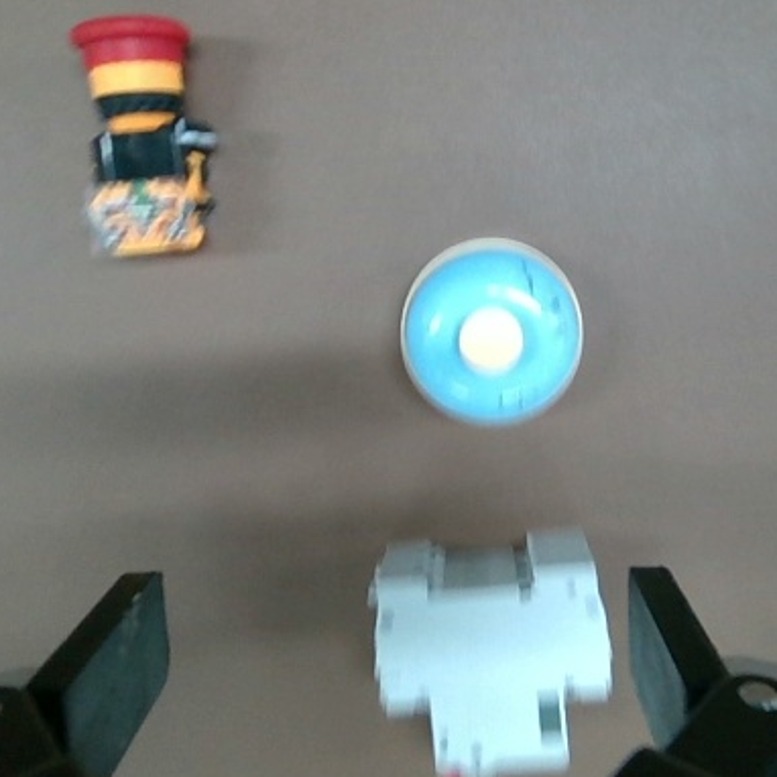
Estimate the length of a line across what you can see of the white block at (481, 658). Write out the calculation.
Actual span ≈ 7.8 cm
Edges: (374, 668), (611, 648)
Span in the image = sqrt((611 - 374)^2 + (668 - 648)^2) = 238 px
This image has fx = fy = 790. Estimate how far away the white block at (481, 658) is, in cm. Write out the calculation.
Distance = focal length * actual span / span in the image = 790 * 7.8 / 238 = 25.9 cm
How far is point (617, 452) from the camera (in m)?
0.288
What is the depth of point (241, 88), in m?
0.284
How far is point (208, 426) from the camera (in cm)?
29.2
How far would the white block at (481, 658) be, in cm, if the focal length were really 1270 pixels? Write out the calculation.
Distance = focal length * actual span / span in the image = 1270 * 7.8 / 238 = 41.6 cm
